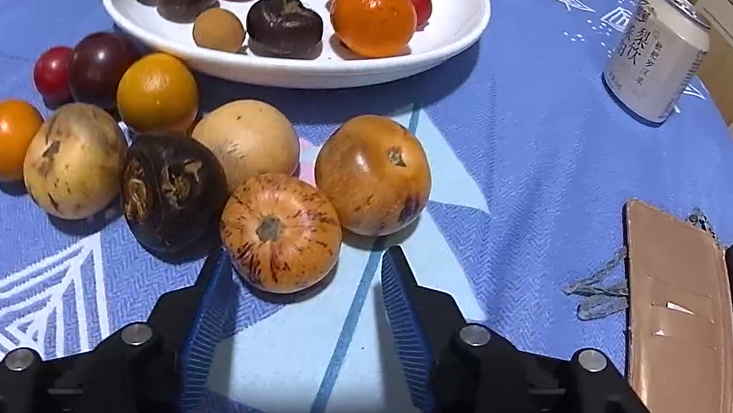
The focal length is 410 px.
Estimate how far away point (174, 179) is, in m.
0.127
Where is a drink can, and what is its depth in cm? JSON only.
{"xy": [647, 85], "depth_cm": 20.7}
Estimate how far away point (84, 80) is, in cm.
16.9
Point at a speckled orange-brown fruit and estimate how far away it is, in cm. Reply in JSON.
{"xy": [281, 235], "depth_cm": 12.5}
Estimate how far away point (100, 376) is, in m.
0.062
